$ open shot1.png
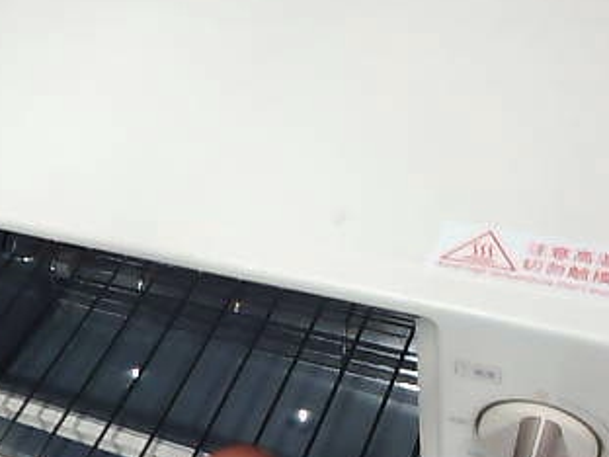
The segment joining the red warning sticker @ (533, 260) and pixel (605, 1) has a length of 0.147m.
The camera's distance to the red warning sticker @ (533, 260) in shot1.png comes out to 0.263m.
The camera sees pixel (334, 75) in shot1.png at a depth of 0.349m.
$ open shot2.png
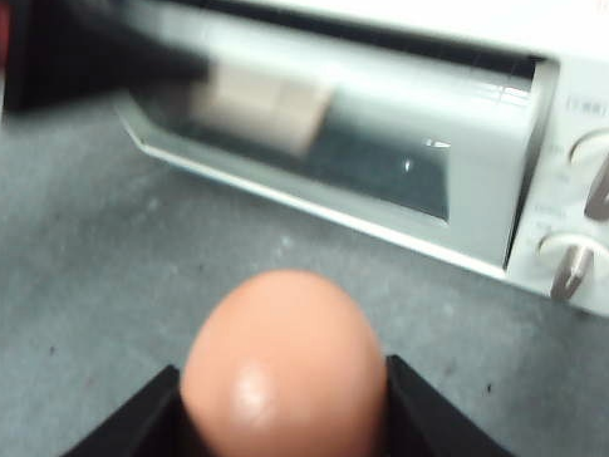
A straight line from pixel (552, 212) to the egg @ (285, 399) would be 0.224m long.
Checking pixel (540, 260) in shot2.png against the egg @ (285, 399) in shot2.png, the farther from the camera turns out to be pixel (540, 260) in shot2.png.
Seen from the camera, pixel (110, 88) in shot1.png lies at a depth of 0.363m.
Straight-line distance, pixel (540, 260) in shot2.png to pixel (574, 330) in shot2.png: 0.073m.
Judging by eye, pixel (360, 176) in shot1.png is 0.301m from the camera.
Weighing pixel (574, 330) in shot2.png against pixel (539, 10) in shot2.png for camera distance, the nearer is pixel (539, 10) in shot2.png.
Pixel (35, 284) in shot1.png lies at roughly 0.512m from the camera.
